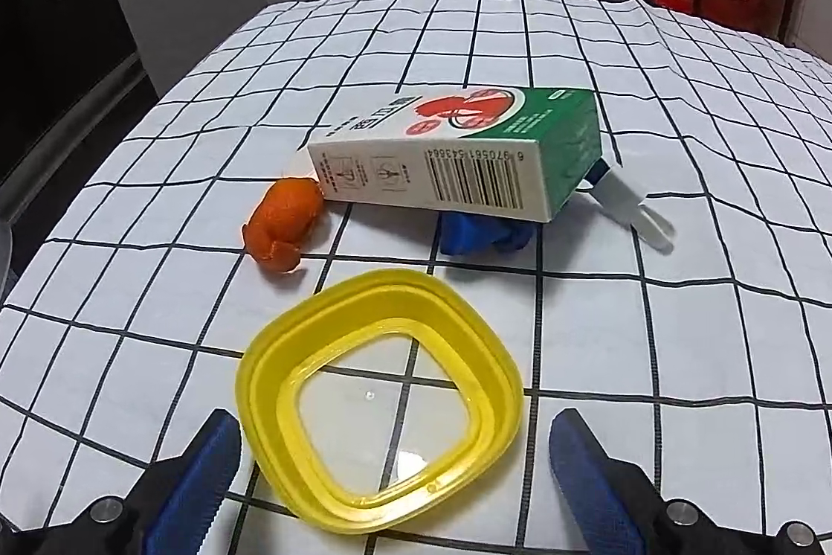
[request] The white checked cloth at (778, 311) is the target. Which way does the yellow lid at (357, 311) have to move in the image to reach it, right or left?
[reply] right
[request] With the gripper fingers opening to 10 cm, is the yellow lid at (357, 311) too wide to fit between them? (yes/no)
[reply] no
